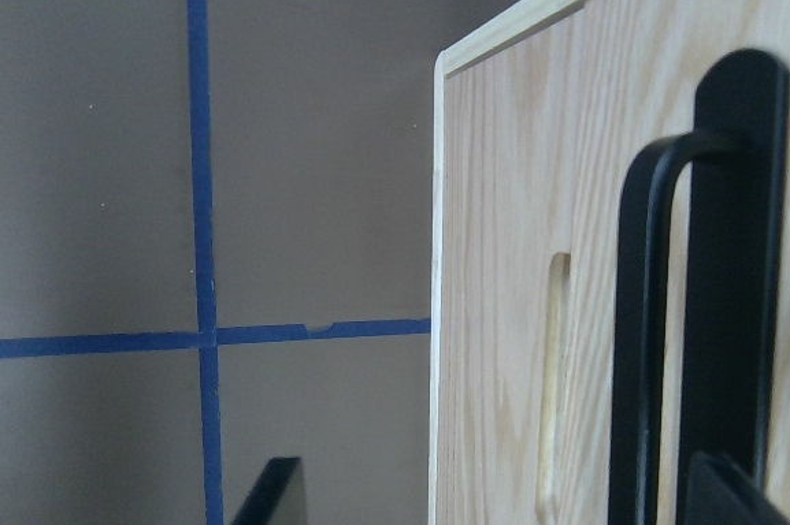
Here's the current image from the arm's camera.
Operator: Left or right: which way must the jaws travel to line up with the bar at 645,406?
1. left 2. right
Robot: 2
